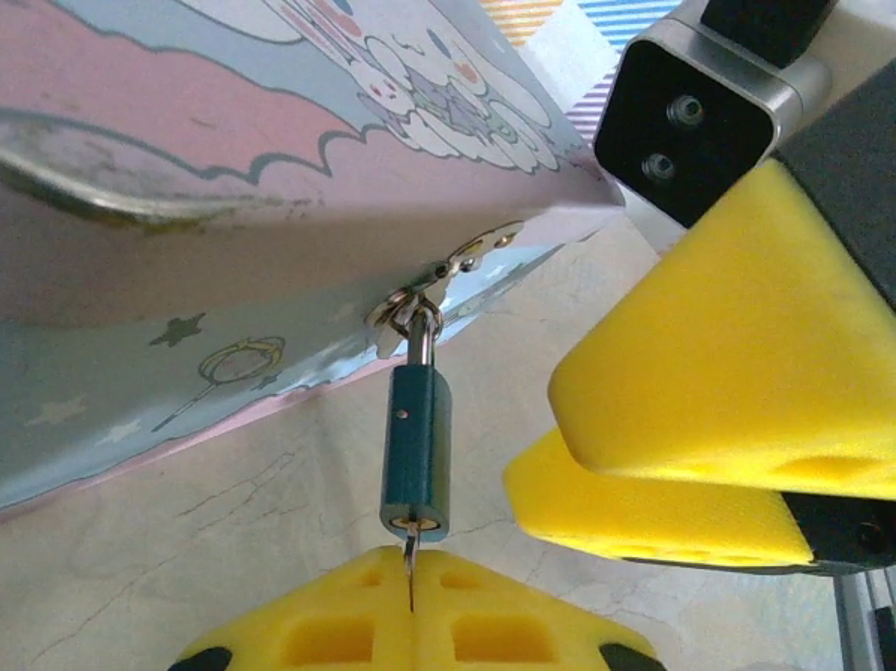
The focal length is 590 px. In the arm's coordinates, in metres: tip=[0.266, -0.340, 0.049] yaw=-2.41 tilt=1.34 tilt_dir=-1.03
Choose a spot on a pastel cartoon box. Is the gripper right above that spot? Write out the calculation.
Pastel cartoon box: pixel (164, 180)
Going straight down, the gripper lands at: (412, 583)
Error right in the image ≈ -0.059 m
Error up in the image ≈ -0.002 m
Image right, in the arm's axes = (cos(yaw), sin(yaw)) = (cos(-2.41), sin(-2.41)) = (-0.744, -0.668)
Image up, in the arm's axes = (-sin(yaw), cos(yaw)) = (0.668, -0.744)
Move = error right × image right + error up × image up = -0.059 × (-0.744, -0.668) + (-0.002) × (0.668, -0.744) = (0.043, 0.041) m
Goal = tip + move = (0.266, -0.340) + (0.043, 0.041) = (0.309, -0.299) m
Length of the move = √(0.043² + 0.041²) = 0.059 m
Lined up (within 0.02 m)? 0.059 ≥ 0.02, so no
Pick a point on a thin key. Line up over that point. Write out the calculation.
Thin key: pixel (409, 566)
Going straight down, the gripper lands at: (412, 583)
Error right in the image ≈ -0.007 m
Error up in the image ≈ -0.003 m
Image right, in the arm's axes = (cos(yaw), sin(yaw)) = (cos(-2.41), sin(-2.41)) = (-0.744, -0.668)
Image up, in the arm's axes = (-sin(yaw), cos(yaw)) = (0.668, -0.744)
Move = error right × image right + error up × image up = -0.007 × (-0.744, -0.668) + (-0.003) × (0.668, -0.744) = (0.003, 0.007) m
Goal = tip + move = (0.266, -0.340) + (0.003, 0.007) = (0.269, -0.333) m
Length of the move = √(0.003² + 0.007²) = 0.008 m
Already lined up (within 0.02 m)? 0.008 < 0.02, so yes
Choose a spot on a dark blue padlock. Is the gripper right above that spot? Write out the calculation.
Dark blue padlock: pixel (417, 451)
Going straight down, the gripper lands at: (412, 583)
Error right in the image ≈ -0.010 m
Error up in the image ≈ 0.013 m
Image right, in the arm's axes = (cos(yaw), sin(yaw)) = (cos(-2.41), sin(-2.41)) = (-0.744, -0.668)
Image up, in the arm's axes = (-sin(yaw), cos(yaw)) = (0.668, -0.744)
Move = error right × image right + error up × image up = -0.010 × (-0.744, -0.668) + 0.013 × (0.668, -0.744) = (0.016, -0.003) m
Goal = tip + move = (0.266, -0.340) + (0.016, -0.003) = (0.282, -0.343) m
Length of the move = √(0.016² + (-0.003)²) = 0.016 m
Lined up (within 0.02 m)? 0.016 < 0.02, so yes
